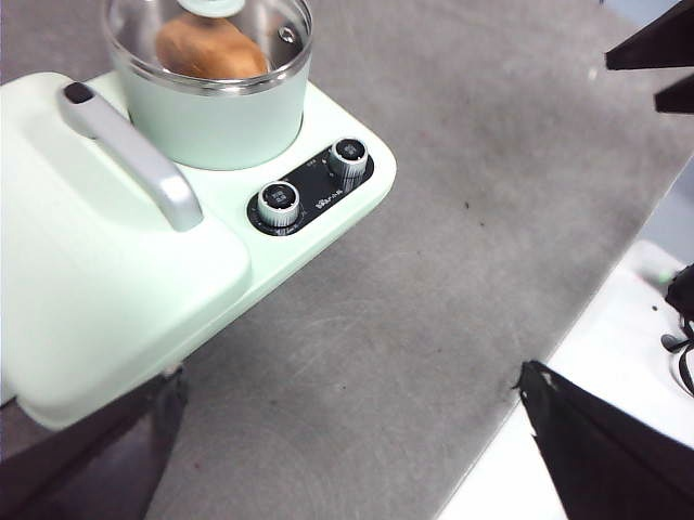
distance camera to the spot at pixel <337, 460>: 14.4 inches.
distance camera to the potato located at <211, 49>: 14.8 inches.
the spot at pixel <673, 386> distance from the potato located at <211, 49>: 19.1 inches.
closer to viewer the spot at pixel <352, 179> vs the spot at pixel <421, 167>: The spot at pixel <352, 179>.
